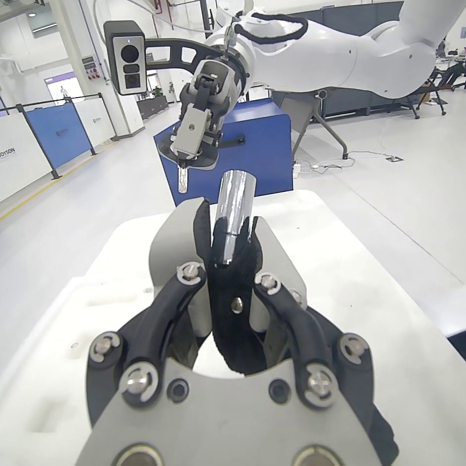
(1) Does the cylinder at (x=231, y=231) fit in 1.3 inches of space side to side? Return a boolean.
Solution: True
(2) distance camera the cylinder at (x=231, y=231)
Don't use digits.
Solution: Five inches
